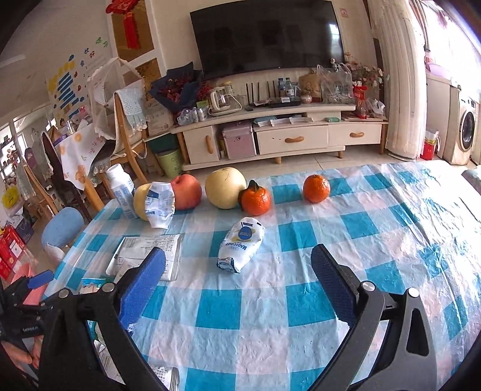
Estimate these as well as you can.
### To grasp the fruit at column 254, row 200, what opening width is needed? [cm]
Around 6.0 cm.

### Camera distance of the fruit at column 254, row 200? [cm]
Around 31.2 cm.

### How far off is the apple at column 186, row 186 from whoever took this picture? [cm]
Around 35.8 cm.

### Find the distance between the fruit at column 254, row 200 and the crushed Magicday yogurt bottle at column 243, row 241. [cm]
Around 7.9 cm.

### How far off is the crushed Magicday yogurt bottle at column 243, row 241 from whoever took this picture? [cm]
Around 26.3 cm.

